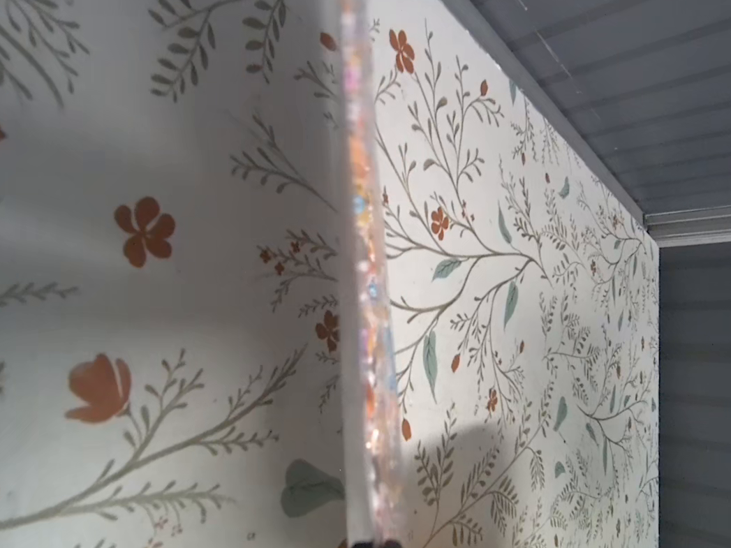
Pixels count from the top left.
point-to-point distance the spot at 376,36–the spot at 130,112 (centimeters) = 11.7
sensor-to-spot at 416,209 distance (centimeters) = 22.1
the spot at 376,36 depth beyond the spot at 52,510 (centimeters) = 9.9
viewer distance to the spot at 555,72 (centimeters) = 38.1
camera-to-spot at 233,297 distance (centimeters) = 14.5
the spot at 488,452/the spot at 130,112 farther from lens = spot at 488,452
3D distance between the spot at 488,452 and the spot at 233,297 (centimeters) = 18.5
